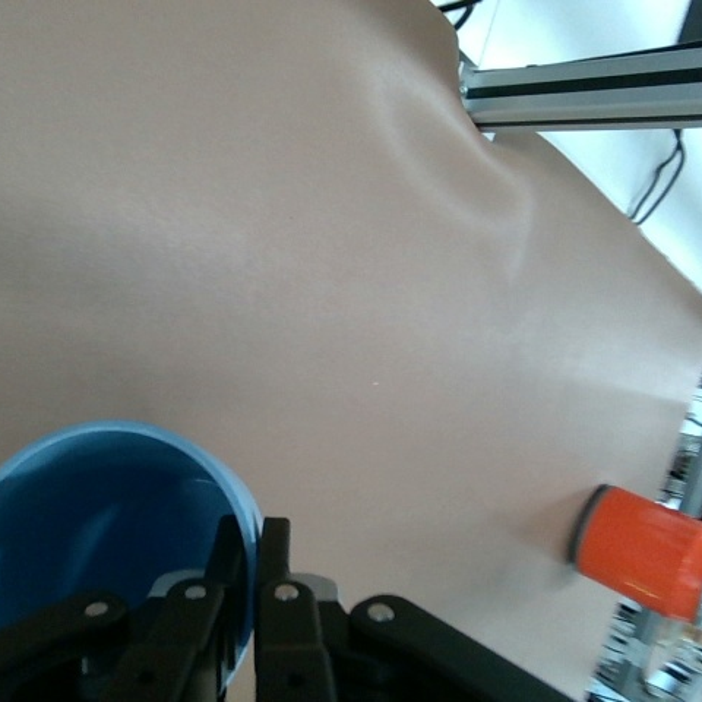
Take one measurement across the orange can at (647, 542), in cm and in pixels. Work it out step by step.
Real span ≈ 17.4 cm
Edge pixels: (625, 596), (663, 506)
Span in the image = √((663 − 625)² + (596 − 506)²) = 98 px
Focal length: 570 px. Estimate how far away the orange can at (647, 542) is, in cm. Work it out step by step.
Distance = focal length × real span ÷ span in the image = 570 × 17.4 ÷ 98 = 101.2 cm
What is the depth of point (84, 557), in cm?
20.1
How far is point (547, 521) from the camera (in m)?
0.936
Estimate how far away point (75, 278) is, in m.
0.325
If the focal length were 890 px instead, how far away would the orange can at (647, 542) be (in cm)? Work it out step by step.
Distance = focal length × real span ÷ span in the image = 890 × 17.4 ÷ 98 = 158.0 cm
